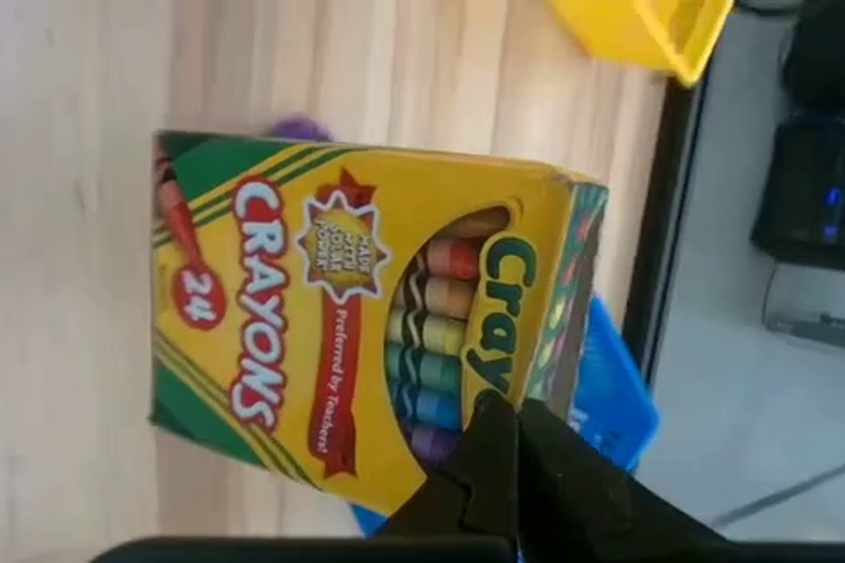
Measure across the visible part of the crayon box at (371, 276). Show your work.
Actual size ≈ 7.0 cm
Opposite edges: (351, 499), (383, 148)
Apparent size = √((383 - 351)² + (499 - 148)²) = 352 px
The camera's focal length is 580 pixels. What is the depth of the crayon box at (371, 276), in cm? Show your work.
Distance = focal length × actual size / apparent size = 580 × 7.0 / 352 = 11.5 cm
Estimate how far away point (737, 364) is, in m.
2.33
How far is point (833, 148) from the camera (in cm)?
200.1
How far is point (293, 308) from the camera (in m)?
0.12
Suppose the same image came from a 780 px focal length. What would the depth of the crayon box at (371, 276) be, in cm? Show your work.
Distance = focal length × actual size / apparent size = 780 × 7.0 / 352 = 15.5 cm
